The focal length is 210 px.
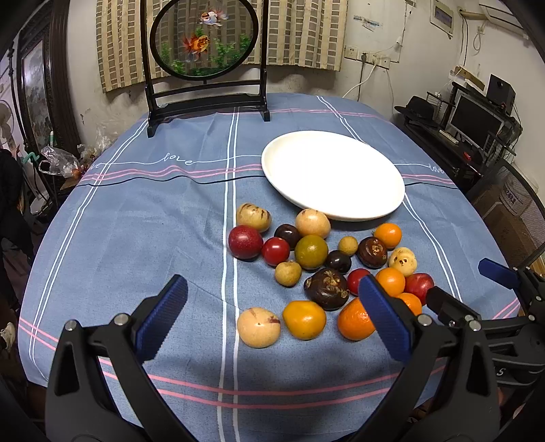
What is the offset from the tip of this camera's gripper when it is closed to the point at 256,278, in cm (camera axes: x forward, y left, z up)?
(9.2, 1.7, -3.4)

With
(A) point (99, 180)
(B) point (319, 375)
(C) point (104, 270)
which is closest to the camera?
(B) point (319, 375)

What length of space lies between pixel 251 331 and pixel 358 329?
0.097m

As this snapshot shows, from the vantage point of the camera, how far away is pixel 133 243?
247mm

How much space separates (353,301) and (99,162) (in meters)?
0.579

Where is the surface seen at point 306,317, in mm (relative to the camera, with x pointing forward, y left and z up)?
(169, -31, -90)

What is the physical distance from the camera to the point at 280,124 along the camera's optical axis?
525mm

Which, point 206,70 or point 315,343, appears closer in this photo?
point 315,343

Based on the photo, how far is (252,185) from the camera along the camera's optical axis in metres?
0.337

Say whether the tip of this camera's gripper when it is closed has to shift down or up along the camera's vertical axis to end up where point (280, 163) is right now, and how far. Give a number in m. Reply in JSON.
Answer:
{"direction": "up", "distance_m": 0.129}

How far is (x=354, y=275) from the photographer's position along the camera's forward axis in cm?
20.7

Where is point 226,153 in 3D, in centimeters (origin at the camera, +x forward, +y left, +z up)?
(40.4, 9.2, 12.6)

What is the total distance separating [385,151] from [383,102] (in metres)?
1.066

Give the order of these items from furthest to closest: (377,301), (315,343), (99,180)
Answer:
1. (99,180)
2. (315,343)
3. (377,301)

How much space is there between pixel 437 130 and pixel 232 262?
135.2cm

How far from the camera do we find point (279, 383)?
0.466ft

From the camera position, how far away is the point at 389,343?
0.220 feet

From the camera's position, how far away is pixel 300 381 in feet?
0.471

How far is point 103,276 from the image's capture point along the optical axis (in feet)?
0.669

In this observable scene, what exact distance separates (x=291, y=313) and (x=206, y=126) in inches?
19.09

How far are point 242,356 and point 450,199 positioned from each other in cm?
48.0

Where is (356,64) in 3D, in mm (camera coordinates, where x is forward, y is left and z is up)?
(971, -526, 941)

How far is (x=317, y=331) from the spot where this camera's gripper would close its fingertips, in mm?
89

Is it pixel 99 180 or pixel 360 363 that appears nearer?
pixel 360 363

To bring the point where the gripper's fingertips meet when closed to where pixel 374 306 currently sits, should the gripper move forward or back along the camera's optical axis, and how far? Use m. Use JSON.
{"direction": "back", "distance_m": 0.043}

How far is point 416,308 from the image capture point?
0.525ft

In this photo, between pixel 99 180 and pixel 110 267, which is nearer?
pixel 110 267
